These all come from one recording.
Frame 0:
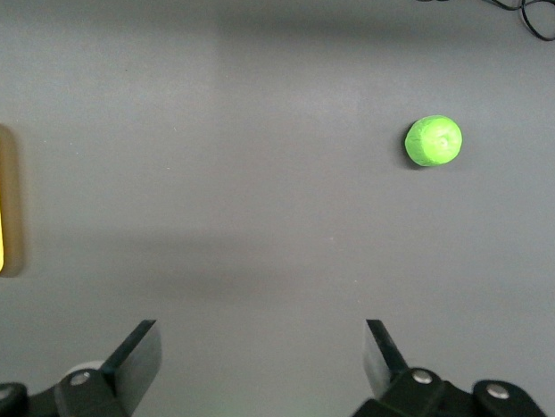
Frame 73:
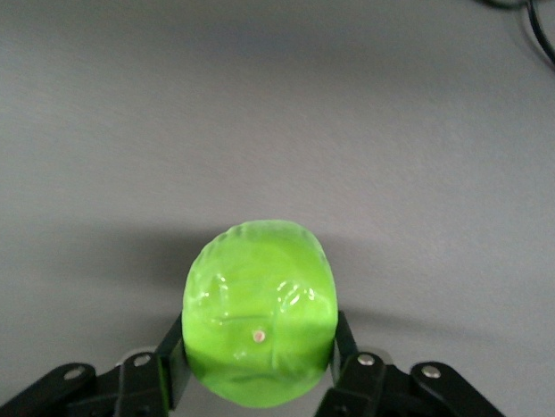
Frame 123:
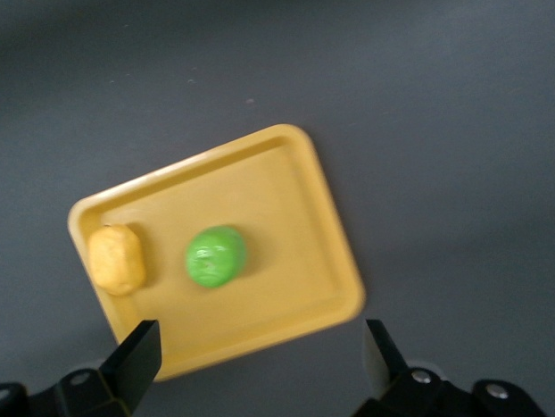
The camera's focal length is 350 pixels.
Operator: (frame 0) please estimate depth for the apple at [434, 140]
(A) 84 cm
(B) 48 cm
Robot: (B)
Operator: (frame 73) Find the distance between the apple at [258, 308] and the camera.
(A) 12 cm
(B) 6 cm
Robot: (A)
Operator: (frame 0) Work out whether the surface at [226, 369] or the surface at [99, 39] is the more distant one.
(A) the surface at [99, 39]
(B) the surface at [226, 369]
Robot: (B)
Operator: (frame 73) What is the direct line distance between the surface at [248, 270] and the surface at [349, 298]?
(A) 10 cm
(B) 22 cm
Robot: (A)
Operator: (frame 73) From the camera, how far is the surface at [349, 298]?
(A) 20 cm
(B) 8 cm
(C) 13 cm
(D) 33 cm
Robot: (A)
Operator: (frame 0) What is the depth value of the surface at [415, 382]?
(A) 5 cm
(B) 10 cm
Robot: (B)
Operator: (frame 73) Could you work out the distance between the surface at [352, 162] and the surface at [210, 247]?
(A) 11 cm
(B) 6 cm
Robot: (A)
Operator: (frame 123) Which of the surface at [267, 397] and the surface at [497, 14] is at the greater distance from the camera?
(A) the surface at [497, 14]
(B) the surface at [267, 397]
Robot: (B)
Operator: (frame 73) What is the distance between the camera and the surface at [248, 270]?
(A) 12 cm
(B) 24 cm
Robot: (A)
